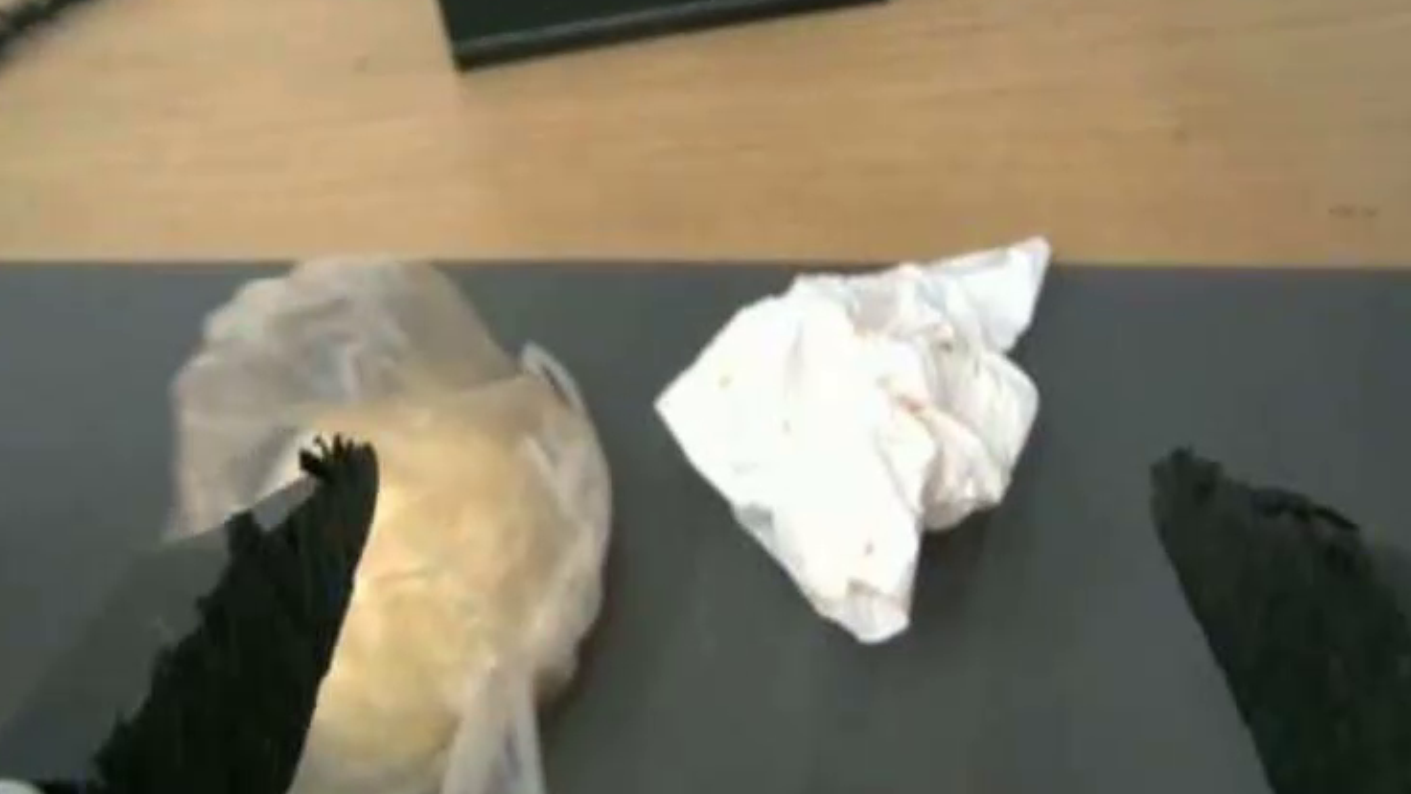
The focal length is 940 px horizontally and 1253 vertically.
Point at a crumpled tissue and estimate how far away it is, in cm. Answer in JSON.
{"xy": [878, 430], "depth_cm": 21.2}
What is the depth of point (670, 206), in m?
0.332
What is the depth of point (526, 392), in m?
0.208
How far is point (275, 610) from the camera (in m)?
0.096
